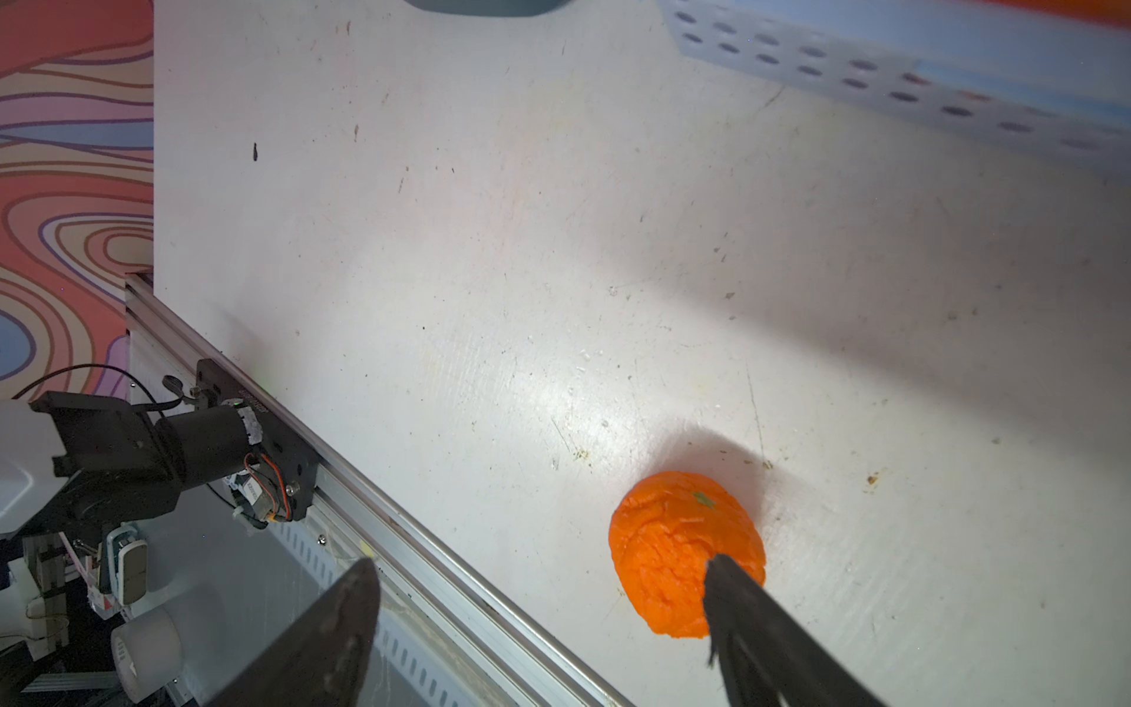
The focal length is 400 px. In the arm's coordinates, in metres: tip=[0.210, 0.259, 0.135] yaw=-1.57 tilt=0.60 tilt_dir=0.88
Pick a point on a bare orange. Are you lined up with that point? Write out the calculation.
Bare orange: pixel (680, 545)
Spot straight below the gripper: (661, 436)
Error right in the picture ≈ 0.018 m
Error up in the picture ≈ -0.027 m
Picture right, in the arm's axes = (cos(yaw), sin(yaw)) = (cos(-1.57), sin(-1.57)) = (0.001, -1.000)
Picture up, in the arm's axes = (-sin(yaw), cos(yaw)) = (1.000, 0.001)
Move = error right · picture right + error up · picture up = 0.018 · (0.001, -1.000) + (-0.027) · (1.000, 0.001) = (-0.027, -0.018) m
Target = tip + move = (0.210, 0.259) + (-0.027, -0.018) = (0.183, 0.241) m
Distance to move = √((-0.027)² + (-0.018)²) = 0.032 m
Lined up (within 0.02 m)? 0.032 ≥ 0.02, so no
